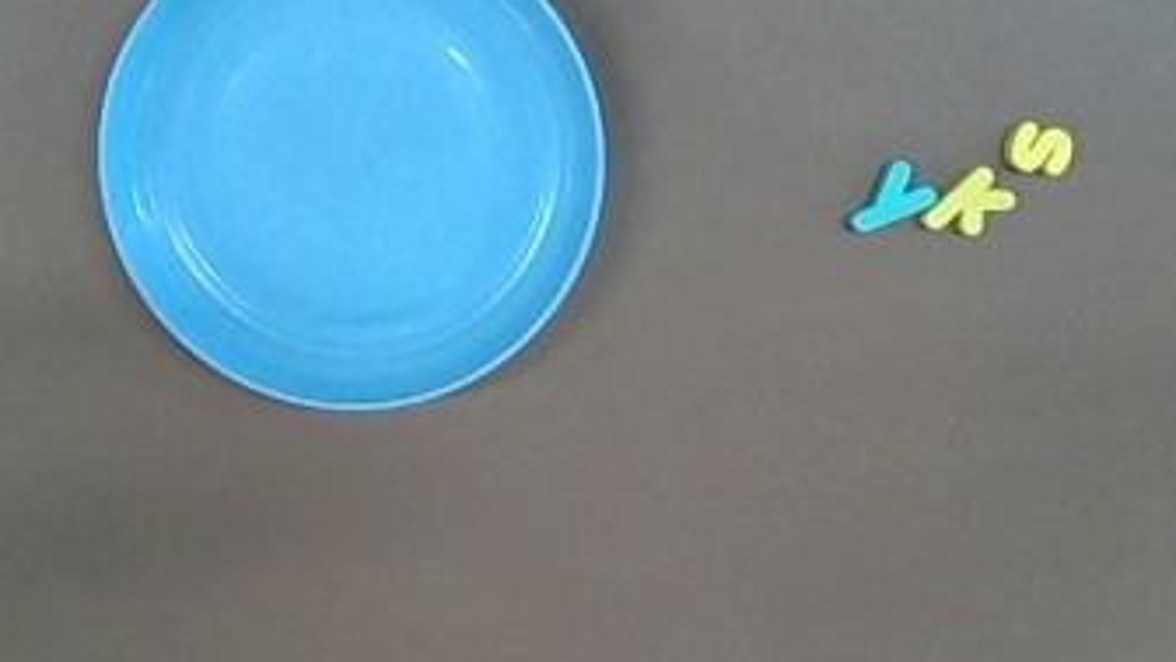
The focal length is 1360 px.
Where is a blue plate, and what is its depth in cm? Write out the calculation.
Position in the image: (351, 131)
Edge pixels: (99, 157), (603, 157)
Apparent span = 603 - 99 = 504 px
Real span ~ 19.6 cm
Distance = focal length * real span / apparent span = 1360 * 19.6 / 504 = 52.9 cm
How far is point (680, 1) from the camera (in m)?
0.541
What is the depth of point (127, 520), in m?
0.576
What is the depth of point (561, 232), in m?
0.540
